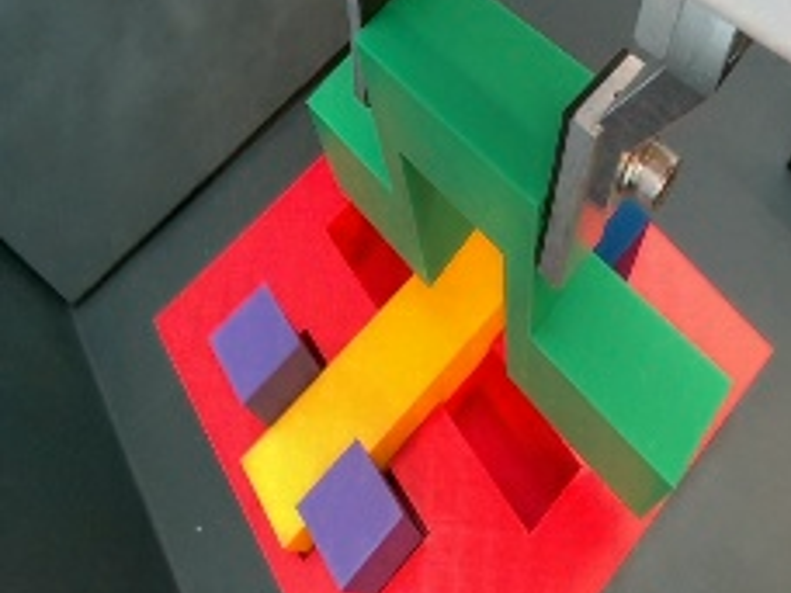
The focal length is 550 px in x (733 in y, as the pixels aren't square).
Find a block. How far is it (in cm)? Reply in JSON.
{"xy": [355, 521], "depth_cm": 20.1}
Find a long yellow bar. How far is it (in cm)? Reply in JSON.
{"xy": [424, 341], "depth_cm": 25.0}
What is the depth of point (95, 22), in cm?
35.2
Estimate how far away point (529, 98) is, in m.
0.14
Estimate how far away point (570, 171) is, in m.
0.12
